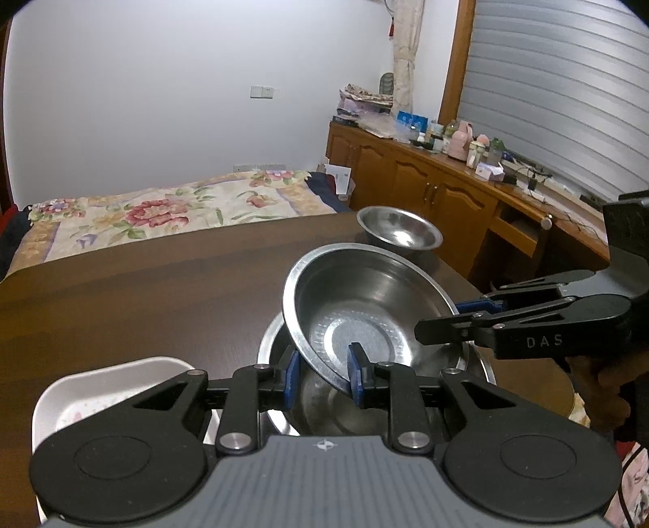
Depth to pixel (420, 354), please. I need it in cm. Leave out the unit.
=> 20.7
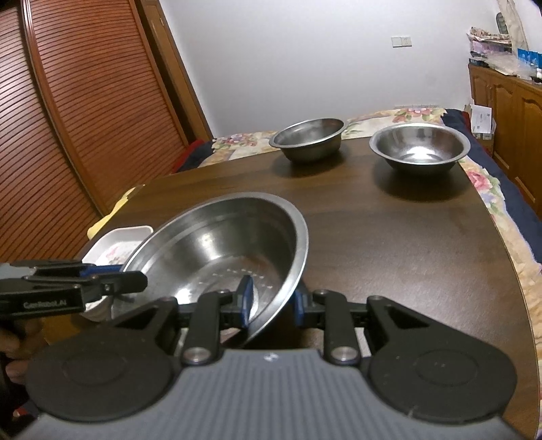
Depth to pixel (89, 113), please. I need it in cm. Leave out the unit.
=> 81.0
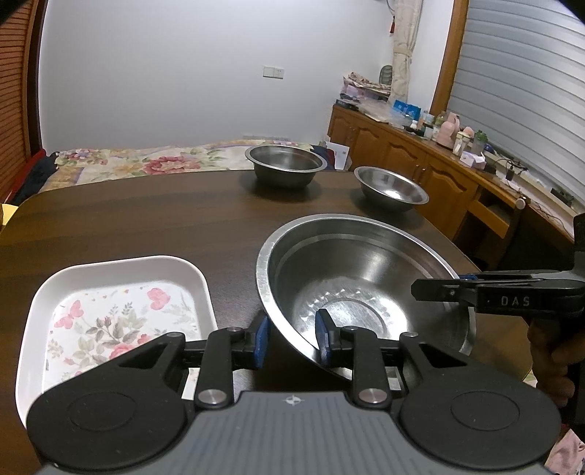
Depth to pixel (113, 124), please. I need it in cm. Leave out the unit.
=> 158.3
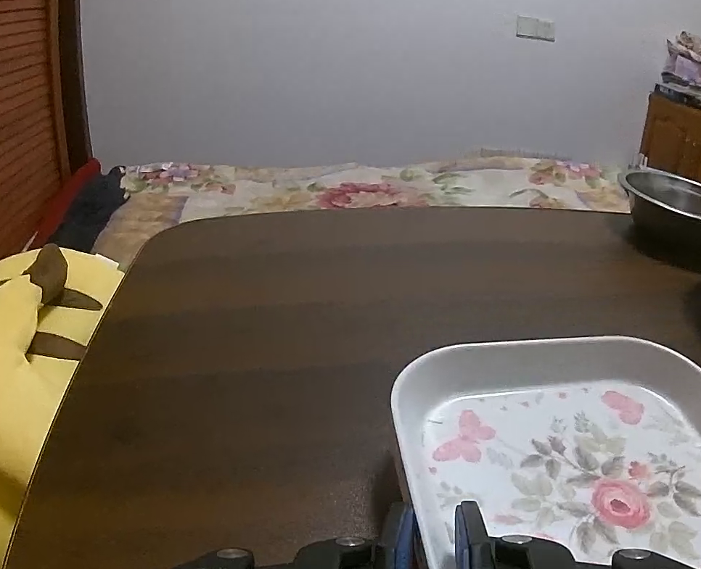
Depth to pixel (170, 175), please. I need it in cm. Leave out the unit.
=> 138.8
